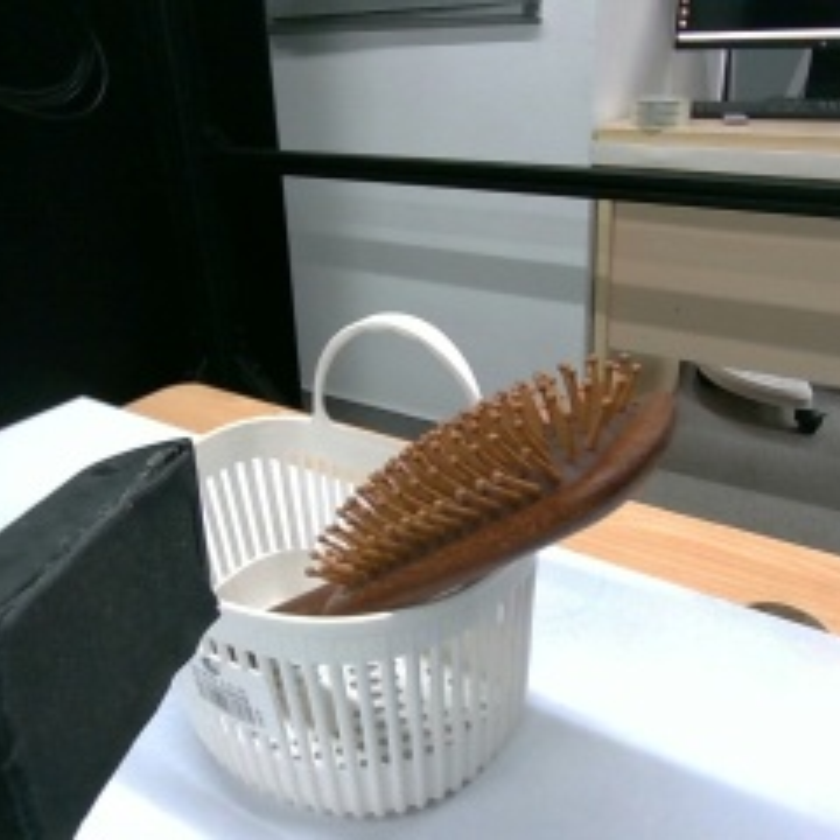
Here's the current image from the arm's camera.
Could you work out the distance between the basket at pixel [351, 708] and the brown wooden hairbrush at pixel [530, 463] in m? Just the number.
0.107

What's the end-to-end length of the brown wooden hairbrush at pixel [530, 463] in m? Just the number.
0.124

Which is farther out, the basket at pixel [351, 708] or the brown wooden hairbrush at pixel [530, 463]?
basket

